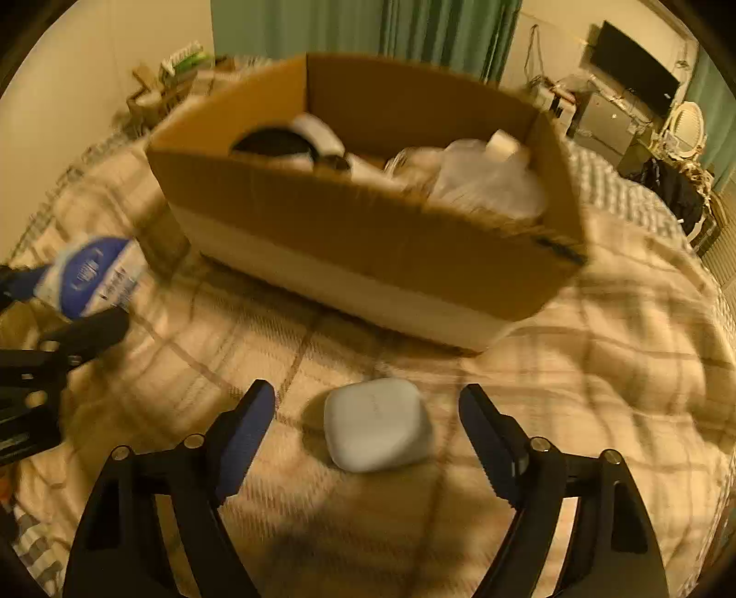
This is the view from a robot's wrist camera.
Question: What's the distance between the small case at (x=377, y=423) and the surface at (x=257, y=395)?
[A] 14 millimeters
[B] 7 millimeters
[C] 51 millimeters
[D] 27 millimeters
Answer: [C] 51 millimeters

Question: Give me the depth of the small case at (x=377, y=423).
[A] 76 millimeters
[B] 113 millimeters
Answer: [B] 113 millimeters

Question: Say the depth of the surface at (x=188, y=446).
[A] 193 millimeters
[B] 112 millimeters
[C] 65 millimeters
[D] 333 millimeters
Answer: [C] 65 millimeters

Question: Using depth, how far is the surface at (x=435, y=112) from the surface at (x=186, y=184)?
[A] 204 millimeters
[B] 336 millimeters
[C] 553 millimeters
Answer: [A] 204 millimeters

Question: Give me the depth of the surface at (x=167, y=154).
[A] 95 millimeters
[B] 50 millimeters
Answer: [A] 95 millimeters

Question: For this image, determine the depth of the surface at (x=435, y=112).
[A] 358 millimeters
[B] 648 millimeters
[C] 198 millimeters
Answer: [C] 198 millimeters

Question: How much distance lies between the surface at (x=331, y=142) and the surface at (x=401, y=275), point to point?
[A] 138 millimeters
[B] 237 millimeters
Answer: [A] 138 millimeters

